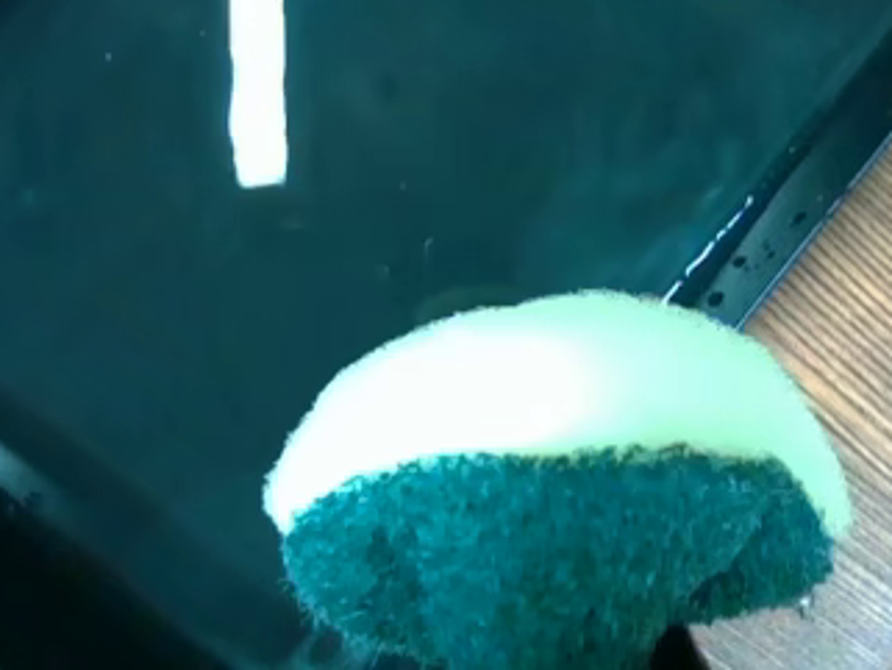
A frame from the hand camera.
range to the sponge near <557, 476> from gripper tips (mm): 40
